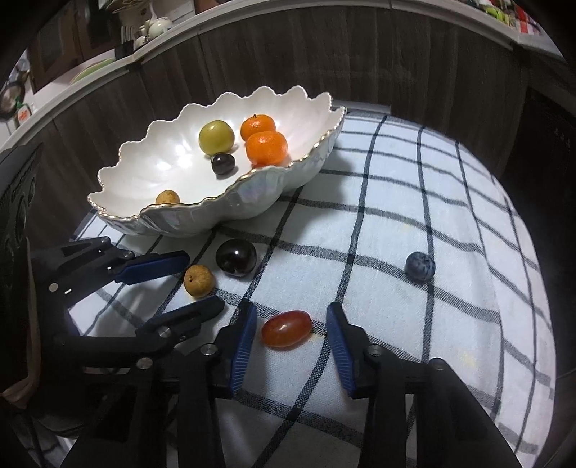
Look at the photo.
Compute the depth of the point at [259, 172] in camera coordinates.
Estimated at 11.4 cm.
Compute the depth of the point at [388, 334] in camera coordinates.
Estimated at 11.4 cm.
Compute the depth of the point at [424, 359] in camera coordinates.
Estimated at 9.8 cm.
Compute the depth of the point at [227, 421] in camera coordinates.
Estimated at 9.3 cm.
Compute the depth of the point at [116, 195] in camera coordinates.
Estimated at 18.6 cm.
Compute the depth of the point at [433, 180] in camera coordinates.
Estimated at 19.2 cm.
